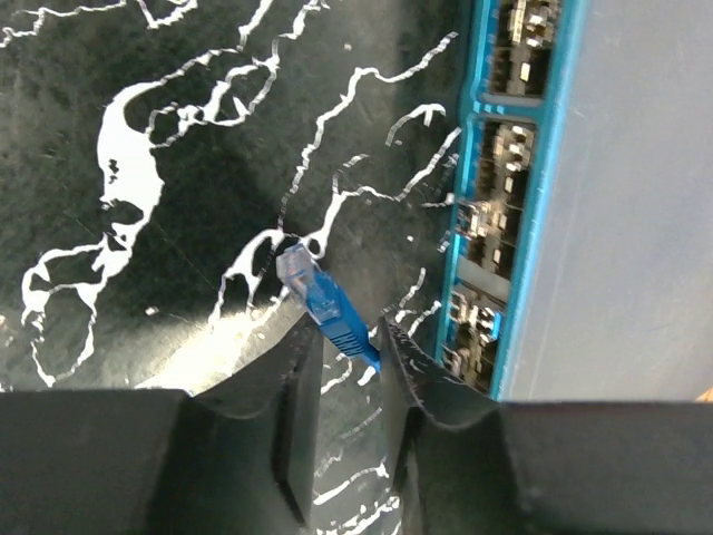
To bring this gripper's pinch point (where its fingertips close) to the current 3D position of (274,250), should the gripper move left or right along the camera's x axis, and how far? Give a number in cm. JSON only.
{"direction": "left", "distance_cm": 2.6}

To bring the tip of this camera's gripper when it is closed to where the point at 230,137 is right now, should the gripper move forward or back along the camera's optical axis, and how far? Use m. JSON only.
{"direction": "back", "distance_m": 0.023}

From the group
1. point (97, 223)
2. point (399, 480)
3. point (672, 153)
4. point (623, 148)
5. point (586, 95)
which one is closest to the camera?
point (399, 480)

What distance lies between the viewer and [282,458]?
0.070 m

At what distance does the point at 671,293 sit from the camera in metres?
0.241

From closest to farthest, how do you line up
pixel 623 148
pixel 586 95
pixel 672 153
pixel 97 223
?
pixel 97 223 < pixel 586 95 < pixel 623 148 < pixel 672 153

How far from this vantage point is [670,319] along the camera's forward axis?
25.6 cm

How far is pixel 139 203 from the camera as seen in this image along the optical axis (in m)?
0.120

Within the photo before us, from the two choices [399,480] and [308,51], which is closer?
[399,480]

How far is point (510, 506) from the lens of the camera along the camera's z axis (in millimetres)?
40

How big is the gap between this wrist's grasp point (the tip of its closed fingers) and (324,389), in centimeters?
4.9

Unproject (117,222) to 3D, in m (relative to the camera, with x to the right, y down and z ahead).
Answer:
(-0.066, -0.014, 0.119)

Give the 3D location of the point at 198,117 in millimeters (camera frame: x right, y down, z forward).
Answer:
(-44, -43, 120)

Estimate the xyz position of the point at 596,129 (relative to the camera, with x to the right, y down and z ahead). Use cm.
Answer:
(8.1, -4.8, 14.7)

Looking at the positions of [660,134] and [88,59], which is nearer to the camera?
[88,59]

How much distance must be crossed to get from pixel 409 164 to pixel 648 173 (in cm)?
10.2

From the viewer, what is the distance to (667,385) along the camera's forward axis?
302 mm

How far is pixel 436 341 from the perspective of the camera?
0.696 feet

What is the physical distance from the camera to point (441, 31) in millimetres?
150

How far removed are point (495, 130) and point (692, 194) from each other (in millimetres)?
126

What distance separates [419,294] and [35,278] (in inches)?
5.46

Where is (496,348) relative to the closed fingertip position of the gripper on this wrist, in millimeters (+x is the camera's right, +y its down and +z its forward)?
(57, 11, 25)

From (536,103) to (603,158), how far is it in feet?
0.126

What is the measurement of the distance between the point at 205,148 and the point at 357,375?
0.375ft

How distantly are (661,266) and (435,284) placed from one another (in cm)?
12.3

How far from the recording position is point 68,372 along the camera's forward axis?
0.415ft

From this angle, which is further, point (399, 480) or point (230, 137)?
point (230, 137)
